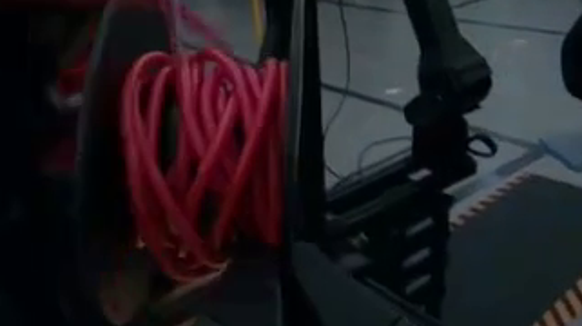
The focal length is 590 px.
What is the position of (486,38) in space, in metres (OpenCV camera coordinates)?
(1.289, -0.823, 4.028)

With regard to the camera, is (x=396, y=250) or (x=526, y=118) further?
(x=526, y=118)

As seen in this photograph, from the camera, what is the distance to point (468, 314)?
163.8 centimetres

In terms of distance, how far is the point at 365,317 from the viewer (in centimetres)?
7.5

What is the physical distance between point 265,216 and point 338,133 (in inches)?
109.22

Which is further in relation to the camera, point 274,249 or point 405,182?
point 405,182

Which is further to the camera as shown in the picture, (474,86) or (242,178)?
(474,86)

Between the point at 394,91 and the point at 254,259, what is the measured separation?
3309 mm

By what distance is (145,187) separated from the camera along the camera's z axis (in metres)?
0.112

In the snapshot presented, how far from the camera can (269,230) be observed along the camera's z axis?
0.109 meters

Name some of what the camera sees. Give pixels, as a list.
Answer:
- red cord [196,163]

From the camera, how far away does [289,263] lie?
3.72 inches

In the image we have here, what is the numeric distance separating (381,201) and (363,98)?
2.604 m

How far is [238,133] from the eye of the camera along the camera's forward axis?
109mm

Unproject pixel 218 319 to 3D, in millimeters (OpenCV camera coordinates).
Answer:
(-9, 20, 73)

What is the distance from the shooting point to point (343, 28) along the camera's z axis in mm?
4576

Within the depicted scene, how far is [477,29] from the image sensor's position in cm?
421.3

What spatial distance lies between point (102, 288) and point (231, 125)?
0.135 feet
